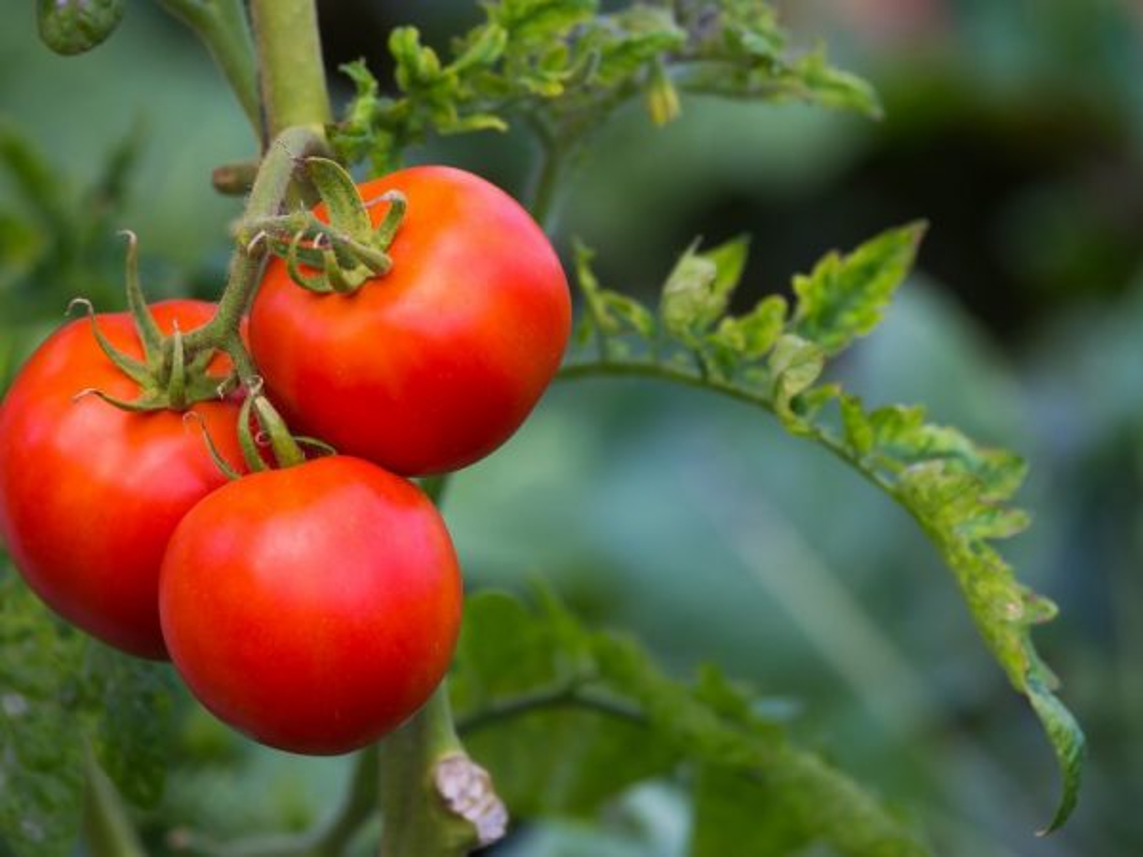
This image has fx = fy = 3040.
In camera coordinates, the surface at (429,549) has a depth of 639 mm.
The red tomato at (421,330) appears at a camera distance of 634 mm.
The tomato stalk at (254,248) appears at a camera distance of 637 mm.
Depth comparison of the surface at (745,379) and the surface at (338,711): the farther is the surface at (745,379).
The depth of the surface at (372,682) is 630 mm.
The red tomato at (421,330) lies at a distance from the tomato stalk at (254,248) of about 39 mm.
